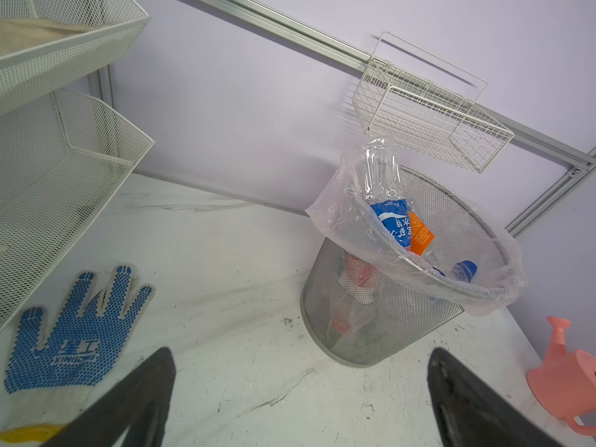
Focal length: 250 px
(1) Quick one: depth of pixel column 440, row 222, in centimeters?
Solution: It's roughly 46.7 centimeters from the lens.
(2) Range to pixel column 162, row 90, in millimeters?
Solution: 544 millimeters.
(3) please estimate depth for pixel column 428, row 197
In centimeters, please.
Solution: It's about 46.9 centimeters away.
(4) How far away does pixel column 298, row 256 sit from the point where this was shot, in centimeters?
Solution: 61.6 centimeters, roughly.
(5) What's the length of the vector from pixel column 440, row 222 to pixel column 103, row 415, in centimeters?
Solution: Around 51.4 centimeters, point to point.
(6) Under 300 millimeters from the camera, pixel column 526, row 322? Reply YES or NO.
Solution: NO.
